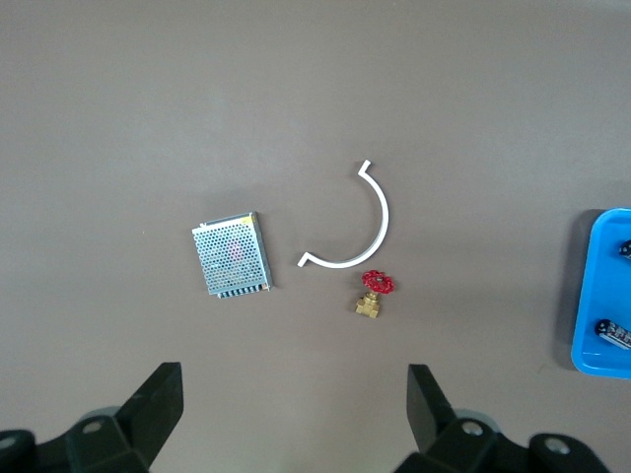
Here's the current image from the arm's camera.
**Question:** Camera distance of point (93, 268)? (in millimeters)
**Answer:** 663 millimeters

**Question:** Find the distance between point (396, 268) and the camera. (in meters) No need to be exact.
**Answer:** 0.63 meters

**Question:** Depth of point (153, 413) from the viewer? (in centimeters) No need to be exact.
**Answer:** 12 centimeters

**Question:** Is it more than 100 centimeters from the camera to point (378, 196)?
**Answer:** no

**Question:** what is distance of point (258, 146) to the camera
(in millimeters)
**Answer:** 616 millimeters

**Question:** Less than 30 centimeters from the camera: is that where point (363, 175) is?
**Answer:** no

